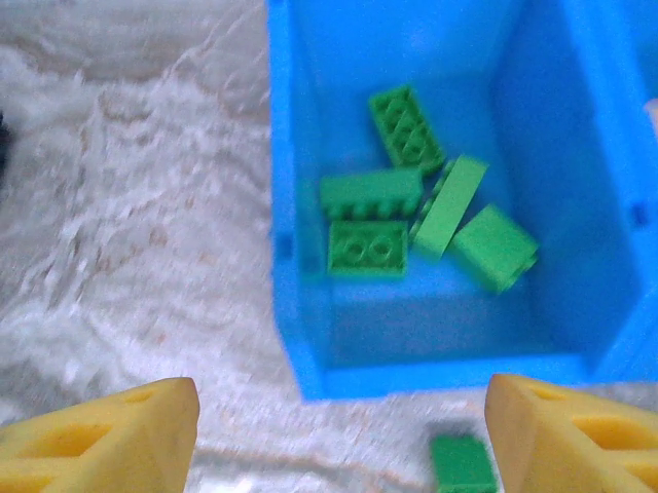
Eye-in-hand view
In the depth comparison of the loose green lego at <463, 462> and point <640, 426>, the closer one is point <640, 426>.
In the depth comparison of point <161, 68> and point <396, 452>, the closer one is point <396, 452>.
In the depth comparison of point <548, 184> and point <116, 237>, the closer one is point <548, 184>.
